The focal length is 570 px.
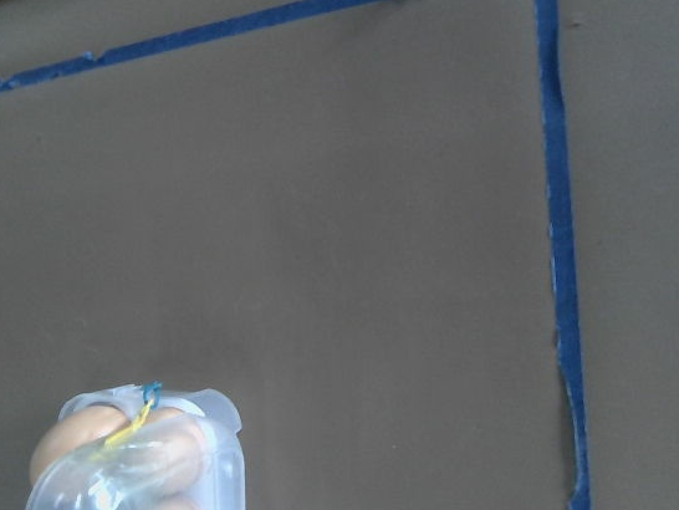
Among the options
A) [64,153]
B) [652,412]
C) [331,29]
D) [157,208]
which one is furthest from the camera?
[64,153]

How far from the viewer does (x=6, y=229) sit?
390 millimetres

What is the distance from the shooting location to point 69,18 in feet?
1.216

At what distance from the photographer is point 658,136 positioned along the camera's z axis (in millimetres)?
257

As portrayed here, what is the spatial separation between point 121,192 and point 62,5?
0.132m

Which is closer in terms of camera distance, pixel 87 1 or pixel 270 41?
pixel 270 41

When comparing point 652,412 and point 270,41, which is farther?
point 270,41

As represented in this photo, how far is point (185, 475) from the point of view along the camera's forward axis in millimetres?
290

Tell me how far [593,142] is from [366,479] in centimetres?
20.1

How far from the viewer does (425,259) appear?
29.1 cm

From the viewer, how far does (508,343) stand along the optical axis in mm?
278

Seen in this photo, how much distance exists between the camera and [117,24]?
0.357 meters

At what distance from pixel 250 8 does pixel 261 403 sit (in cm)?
22.3

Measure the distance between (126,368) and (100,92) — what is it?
6.89 inches

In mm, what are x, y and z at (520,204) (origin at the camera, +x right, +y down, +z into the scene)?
(86, -24, 276)

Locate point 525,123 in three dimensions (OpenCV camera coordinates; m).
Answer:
(0.088, -0.062, 0.275)

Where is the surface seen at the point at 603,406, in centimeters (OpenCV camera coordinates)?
(12.0, 6.9, 26.3)

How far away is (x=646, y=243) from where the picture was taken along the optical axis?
0.847ft

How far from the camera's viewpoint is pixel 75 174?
0.369 meters

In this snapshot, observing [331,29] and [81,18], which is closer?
[331,29]

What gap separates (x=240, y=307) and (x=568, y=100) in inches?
7.88

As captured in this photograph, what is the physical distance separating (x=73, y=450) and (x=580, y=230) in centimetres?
27.1

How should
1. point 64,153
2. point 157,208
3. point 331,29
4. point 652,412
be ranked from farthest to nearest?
1. point 64,153
2. point 157,208
3. point 331,29
4. point 652,412
